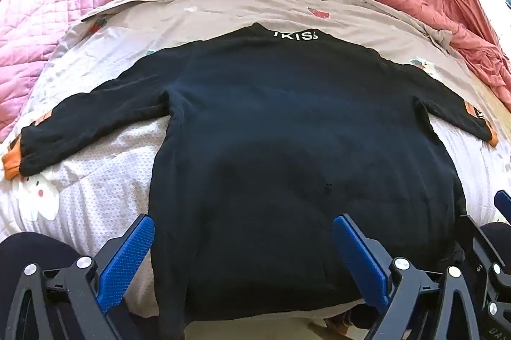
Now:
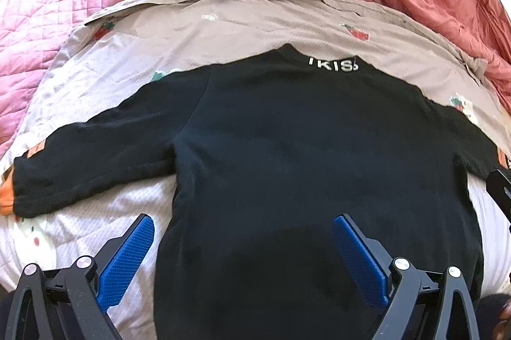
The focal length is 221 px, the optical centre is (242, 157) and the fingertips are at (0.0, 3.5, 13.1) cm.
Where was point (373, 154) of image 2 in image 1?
[332, 95]
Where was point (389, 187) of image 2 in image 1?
[350, 119]
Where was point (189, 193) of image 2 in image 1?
[179, 118]
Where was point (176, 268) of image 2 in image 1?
[169, 173]
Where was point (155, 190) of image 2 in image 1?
[152, 126]
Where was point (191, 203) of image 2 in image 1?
[182, 125]
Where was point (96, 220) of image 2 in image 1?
[100, 160]
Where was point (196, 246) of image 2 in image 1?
[187, 157]
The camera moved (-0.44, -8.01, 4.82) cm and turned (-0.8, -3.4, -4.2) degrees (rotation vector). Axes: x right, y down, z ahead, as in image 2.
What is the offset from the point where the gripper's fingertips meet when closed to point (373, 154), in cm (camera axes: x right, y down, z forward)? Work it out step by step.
Same point in image 1: (332, 95)
Lens distortion: too large to triangulate
Depth ~ 22.6 cm
Right of the camera ~ 15.3 cm
Down from the camera ~ -0.4 cm
From the fingertips = (right, down, depth) - fingertips = (15.3, -0.4, 22.6) - (0.0, 3.5, 13.1) = (15.3, -3.9, 9.5) cm
Between the fingers? no
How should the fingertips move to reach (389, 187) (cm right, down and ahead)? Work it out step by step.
Same point in image 1: (350, 119)
Lens distortion: too large to triangulate
Depth ~ 20.4 cm
Right of the camera ~ 16.3 cm
Down from the camera ~ 3.3 cm
From the fingertips = (right, down, depth) - fingertips = (16.3, 3.3, 20.4) - (0.0, 3.5, 13.1) = (16.3, -0.2, 7.3) cm
Between the fingers? no
